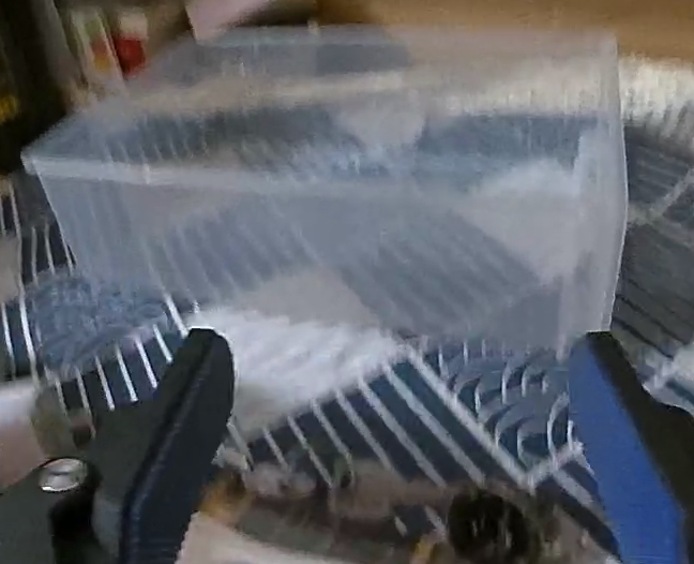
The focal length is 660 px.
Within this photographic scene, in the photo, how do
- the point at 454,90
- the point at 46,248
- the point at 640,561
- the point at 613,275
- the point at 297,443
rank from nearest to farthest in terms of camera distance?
the point at 640,561 < the point at 613,275 < the point at 297,443 < the point at 46,248 < the point at 454,90

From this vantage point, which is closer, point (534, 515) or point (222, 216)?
point (534, 515)

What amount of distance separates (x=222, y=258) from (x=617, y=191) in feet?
0.508

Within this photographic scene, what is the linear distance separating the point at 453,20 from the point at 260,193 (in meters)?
0.280

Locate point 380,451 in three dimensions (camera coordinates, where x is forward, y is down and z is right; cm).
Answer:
(22.4, 5.9, 1.1)

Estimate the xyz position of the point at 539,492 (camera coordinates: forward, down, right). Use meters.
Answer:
(0.201, 0.069, 0.060)

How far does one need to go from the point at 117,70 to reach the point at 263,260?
0.260m

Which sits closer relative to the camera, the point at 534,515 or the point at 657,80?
the point at 534,515

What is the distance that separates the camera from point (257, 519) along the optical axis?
0.198 meters

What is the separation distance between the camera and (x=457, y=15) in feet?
1.439

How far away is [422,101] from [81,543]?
37.0 cm

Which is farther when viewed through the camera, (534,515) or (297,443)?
(297,443)

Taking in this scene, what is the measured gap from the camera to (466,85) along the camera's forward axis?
0.398m

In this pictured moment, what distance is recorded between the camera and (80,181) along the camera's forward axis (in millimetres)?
266

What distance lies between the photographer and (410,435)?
0.228 meters

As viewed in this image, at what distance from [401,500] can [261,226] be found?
0.111 meters

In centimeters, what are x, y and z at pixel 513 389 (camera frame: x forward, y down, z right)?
(23.5, 4.0, 6.0)

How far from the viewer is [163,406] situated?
9.3cm

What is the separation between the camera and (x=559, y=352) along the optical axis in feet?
0.792

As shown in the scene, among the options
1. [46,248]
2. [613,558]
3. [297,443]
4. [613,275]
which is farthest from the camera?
[46,248]

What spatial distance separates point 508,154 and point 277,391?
196 mm

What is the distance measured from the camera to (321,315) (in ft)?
0.887

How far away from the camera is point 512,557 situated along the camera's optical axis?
179mm
